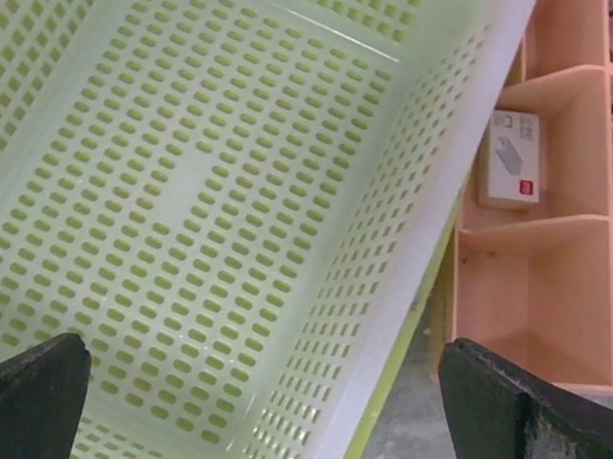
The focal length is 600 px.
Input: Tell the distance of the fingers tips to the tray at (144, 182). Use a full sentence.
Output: Measured from the fingertips, the tray at (144, 182) is 23.8 cm away.
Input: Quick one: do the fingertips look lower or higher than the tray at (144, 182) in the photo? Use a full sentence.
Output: In the photo, the fingertips appear lower than the tray at (144, 182).
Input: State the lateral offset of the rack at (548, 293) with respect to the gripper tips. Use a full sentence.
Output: Taken left-right from the claw, the rack at (548, 293) is located 15.6 cm to the right.
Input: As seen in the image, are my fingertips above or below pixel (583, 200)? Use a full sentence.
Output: In the image, the fingertips are below pixel (583, 200).
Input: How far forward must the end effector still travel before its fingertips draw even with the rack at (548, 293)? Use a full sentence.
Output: The gripper's remaining advance to be level with the rack at (548, 293) is 13.4 cm.
